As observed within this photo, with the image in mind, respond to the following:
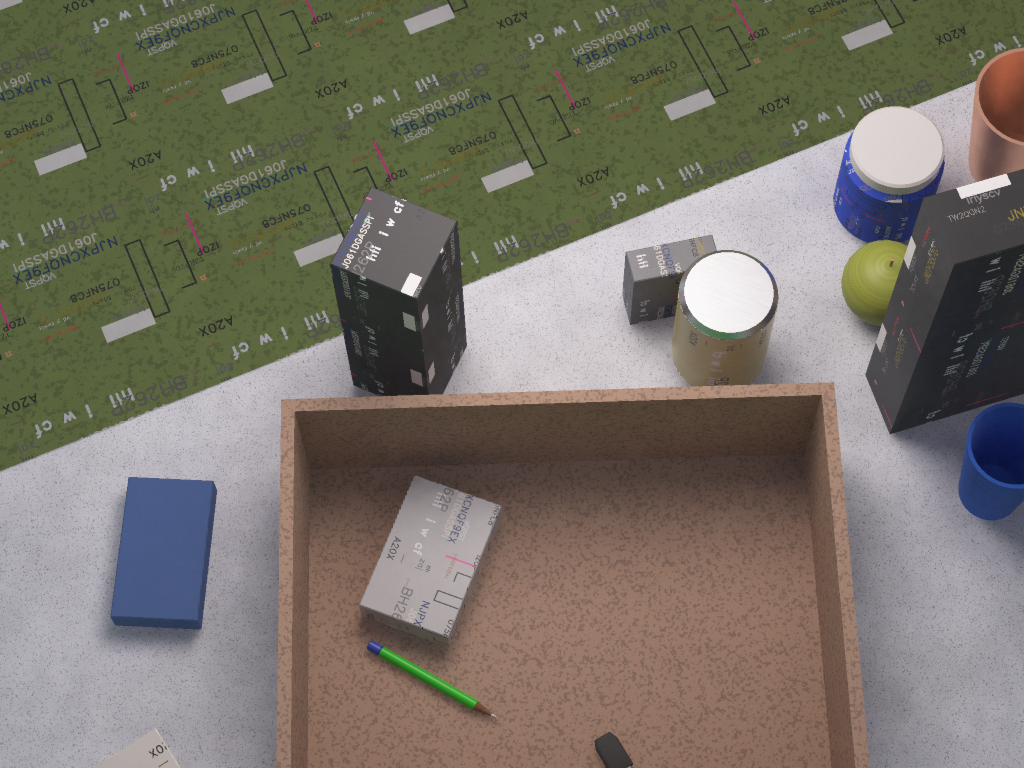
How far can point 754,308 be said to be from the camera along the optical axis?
1.66m

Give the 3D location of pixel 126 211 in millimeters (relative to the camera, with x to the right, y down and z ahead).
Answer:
(-445, -199, 2600)

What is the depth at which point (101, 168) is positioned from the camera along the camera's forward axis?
2623mm

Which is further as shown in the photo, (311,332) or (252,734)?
(311,332)

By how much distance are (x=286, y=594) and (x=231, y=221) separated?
1.09m

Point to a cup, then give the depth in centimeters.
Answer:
(997,459), 171.7 centimeters

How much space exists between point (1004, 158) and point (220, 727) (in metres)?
0.74

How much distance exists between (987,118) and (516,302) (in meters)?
0.41

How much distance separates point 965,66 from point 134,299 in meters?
1.01

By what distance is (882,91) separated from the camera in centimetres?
265.0

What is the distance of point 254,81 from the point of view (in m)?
2.67

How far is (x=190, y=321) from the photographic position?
2544 mm

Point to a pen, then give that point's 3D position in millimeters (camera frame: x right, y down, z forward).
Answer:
(427,678), at (-62, 217, 1658)

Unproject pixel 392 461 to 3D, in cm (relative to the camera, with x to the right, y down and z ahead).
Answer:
(-9.1, 5.9, 172.1)

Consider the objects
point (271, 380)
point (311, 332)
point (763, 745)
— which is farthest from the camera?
point (311, 332)

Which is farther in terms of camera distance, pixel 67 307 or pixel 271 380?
pixel 67 307

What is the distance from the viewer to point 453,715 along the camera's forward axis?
1654 millimetres

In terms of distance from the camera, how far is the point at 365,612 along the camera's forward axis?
1673 mm

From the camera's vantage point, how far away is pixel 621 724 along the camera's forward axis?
1650 millimetres
